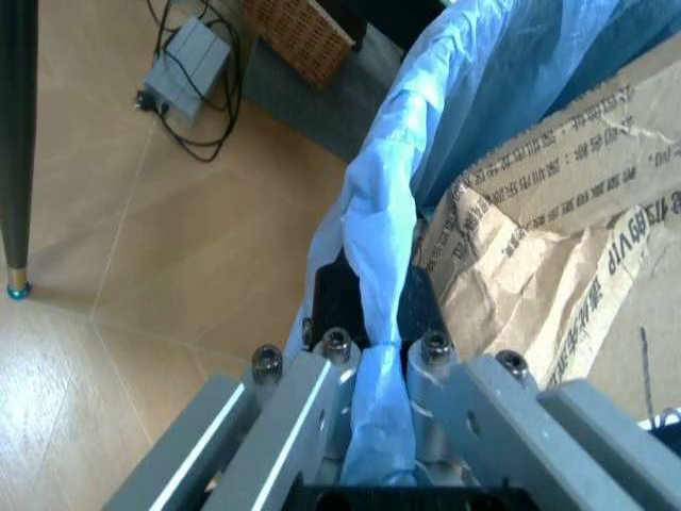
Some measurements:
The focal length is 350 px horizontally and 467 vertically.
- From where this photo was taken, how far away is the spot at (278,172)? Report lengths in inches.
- 41.2 inches
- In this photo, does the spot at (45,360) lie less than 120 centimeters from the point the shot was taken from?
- yes
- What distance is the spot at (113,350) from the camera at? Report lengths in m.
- 0.706 meters
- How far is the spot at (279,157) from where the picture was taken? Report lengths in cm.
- 106.2 centimeters
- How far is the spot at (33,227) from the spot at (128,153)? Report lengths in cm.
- 22.7 centimeters
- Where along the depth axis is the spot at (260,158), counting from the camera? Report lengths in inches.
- 40.4 inches
